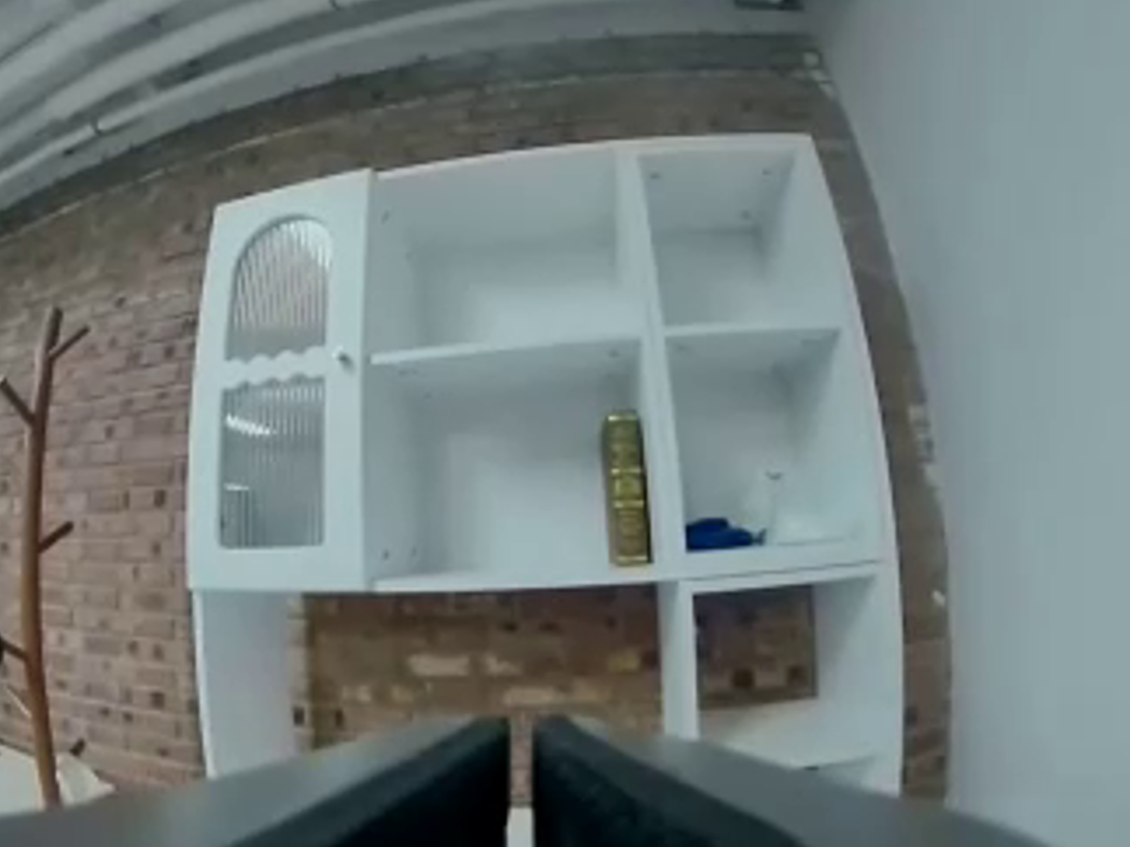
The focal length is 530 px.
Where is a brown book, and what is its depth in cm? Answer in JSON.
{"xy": [627, 488], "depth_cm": 74.3}
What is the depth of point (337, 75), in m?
1.24
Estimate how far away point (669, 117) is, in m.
1.08
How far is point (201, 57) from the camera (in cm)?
112.5
